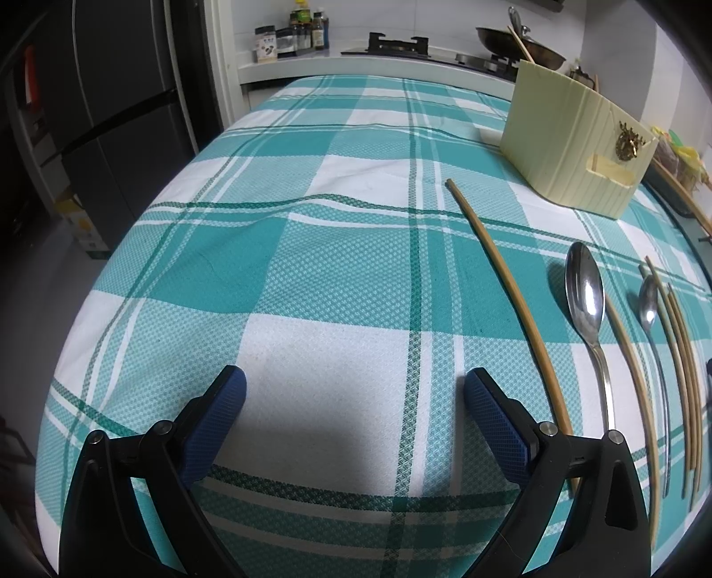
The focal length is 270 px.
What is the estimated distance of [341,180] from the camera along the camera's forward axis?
205 mm

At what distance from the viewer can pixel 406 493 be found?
8.5 centimetres

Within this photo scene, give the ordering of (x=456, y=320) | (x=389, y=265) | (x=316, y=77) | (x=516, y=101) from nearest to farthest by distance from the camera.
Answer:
(x=456, y=320), (x=389, y=265), (x=516, y=101), (x=316, y=77)

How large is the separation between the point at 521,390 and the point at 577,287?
0.077 meters

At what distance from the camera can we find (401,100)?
14.79 inches

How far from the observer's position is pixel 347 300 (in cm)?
13.8

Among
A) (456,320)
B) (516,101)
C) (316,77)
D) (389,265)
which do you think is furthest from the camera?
(316,77)

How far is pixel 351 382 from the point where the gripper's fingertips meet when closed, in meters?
0.017

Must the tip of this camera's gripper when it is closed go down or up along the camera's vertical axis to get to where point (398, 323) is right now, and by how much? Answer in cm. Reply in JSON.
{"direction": "up", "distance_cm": 2.1}

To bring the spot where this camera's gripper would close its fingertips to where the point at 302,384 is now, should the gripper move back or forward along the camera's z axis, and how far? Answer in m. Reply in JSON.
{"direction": "back", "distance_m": 0.018}

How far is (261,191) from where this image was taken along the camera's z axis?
199mm

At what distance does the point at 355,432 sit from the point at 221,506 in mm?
67

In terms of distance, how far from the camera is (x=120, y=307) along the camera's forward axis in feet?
0.431

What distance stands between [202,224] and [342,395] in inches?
6.19

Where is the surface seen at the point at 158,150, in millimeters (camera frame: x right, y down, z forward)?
(-602, -446, 599)

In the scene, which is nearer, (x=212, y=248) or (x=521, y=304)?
(x=521, y=304)

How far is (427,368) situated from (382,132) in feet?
0.873

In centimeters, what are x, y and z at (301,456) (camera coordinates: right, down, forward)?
(-2.1, 6.4, 9.4)

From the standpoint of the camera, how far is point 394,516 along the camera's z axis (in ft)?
0.260

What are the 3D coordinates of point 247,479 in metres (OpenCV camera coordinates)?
(-0.043, 0.075, 0.087)

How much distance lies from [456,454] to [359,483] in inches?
1.62

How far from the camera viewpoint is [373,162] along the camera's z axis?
22.4cm

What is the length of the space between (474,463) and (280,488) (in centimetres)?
8.0

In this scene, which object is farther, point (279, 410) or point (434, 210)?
point (434, 210)

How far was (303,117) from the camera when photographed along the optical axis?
1.022 ft

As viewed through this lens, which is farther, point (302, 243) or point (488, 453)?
point (302, 243)

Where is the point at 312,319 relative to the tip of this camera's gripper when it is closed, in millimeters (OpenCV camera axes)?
(-20, -23, 1)
